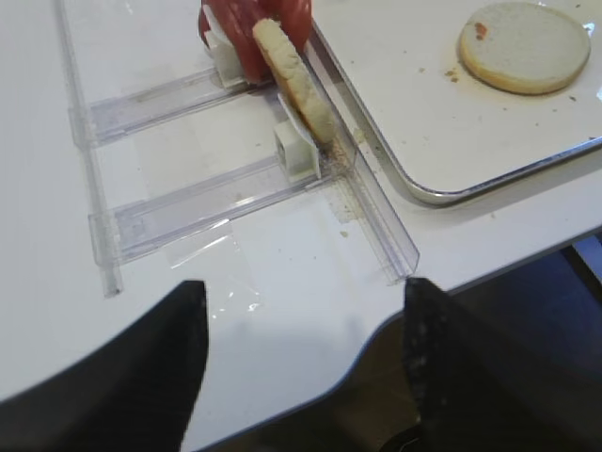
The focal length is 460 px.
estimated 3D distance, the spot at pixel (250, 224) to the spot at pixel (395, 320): 0.109m.
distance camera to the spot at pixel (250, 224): 0.304m.
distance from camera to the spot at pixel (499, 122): 0.327m.
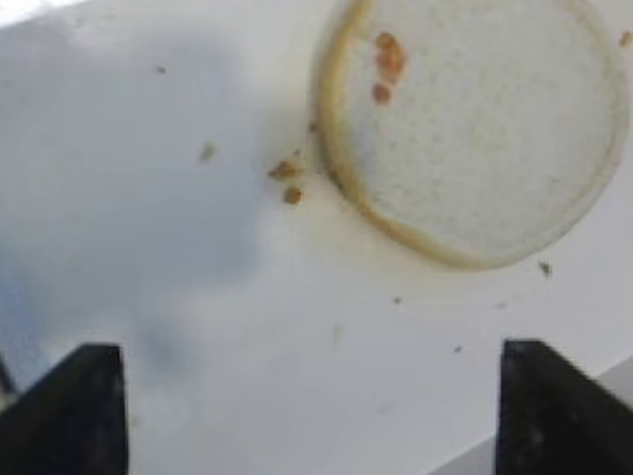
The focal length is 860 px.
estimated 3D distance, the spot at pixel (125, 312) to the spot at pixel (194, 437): 0.037m.
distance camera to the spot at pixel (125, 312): 0.213m.
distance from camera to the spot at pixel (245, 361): 0.225m.
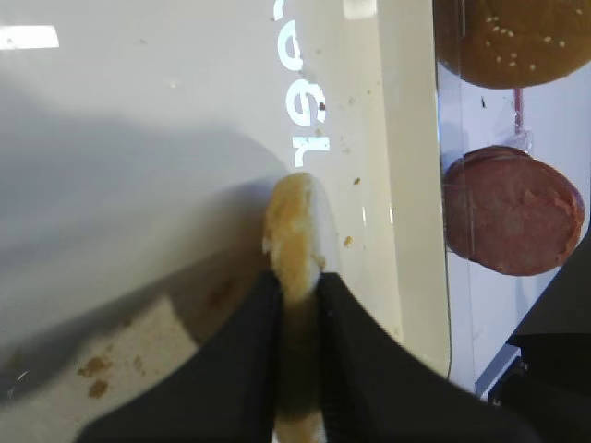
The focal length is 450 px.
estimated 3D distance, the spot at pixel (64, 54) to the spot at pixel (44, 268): 0.055m.
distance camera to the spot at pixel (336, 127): 0.198m.
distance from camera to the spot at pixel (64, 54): 0.117m.
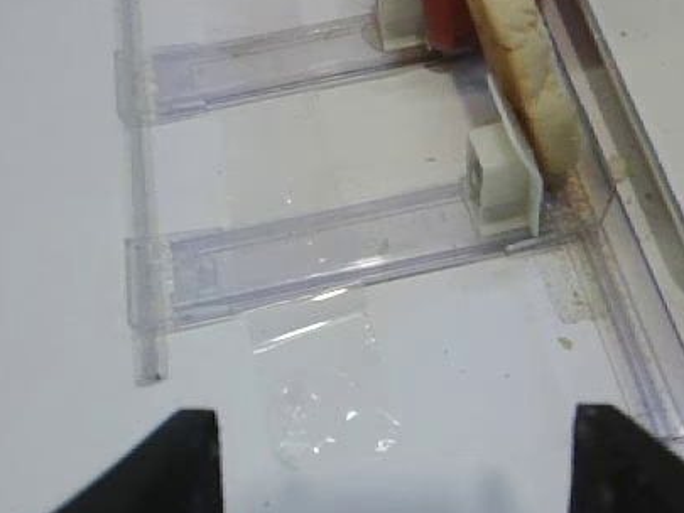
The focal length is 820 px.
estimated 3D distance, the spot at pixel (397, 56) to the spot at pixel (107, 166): 0.133m.
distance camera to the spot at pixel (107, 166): 0.352m.
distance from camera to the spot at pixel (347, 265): 0.314m.
